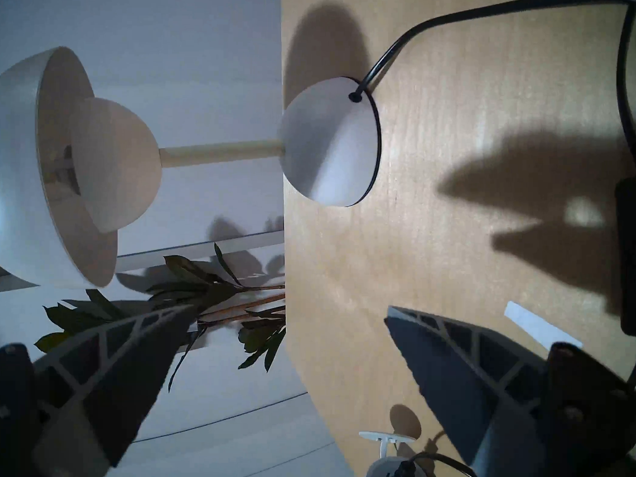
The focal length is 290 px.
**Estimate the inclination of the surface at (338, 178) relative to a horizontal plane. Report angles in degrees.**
65°

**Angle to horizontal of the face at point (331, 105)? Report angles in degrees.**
56°

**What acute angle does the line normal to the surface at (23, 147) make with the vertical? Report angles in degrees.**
76°

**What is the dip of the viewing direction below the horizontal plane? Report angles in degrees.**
25°

